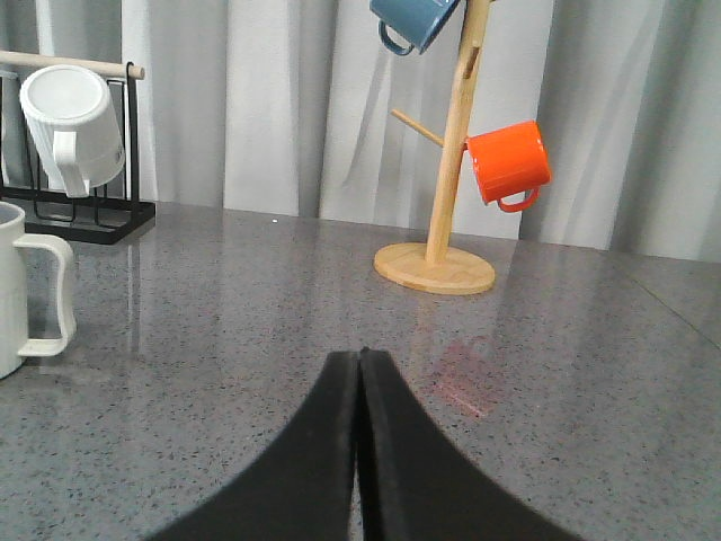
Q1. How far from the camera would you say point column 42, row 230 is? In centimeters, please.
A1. 56.3 centimeters.

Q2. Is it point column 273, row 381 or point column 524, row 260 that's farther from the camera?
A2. Point column 524, row 260.

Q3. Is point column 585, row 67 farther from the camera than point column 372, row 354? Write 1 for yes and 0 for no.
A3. 1

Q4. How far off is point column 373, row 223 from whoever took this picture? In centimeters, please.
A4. 77.9 centimeters.

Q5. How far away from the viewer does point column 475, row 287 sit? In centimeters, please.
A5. 56.2 centimeters.

